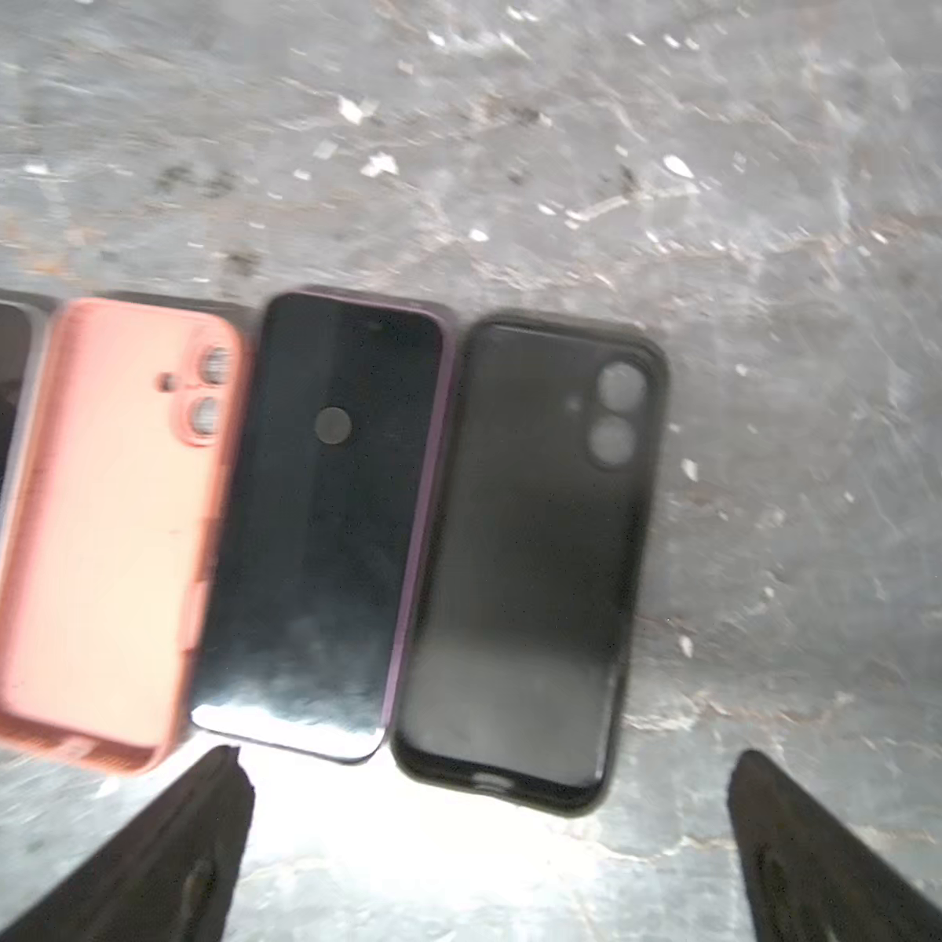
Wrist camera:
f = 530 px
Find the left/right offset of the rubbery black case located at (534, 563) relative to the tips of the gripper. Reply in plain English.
Roughly 1.3 cm to the right for the rubbery black case located at (534, 563).
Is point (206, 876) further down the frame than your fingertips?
Yes.
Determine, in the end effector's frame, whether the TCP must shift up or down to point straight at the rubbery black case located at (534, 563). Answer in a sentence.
In the end effector's frame, pointing straight at the rubbery black case located at (534, 563) requires the gripper to move down.
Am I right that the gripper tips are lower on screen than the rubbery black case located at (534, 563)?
Yes.
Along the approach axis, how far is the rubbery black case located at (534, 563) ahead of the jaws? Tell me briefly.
Close to 9.0 cm.
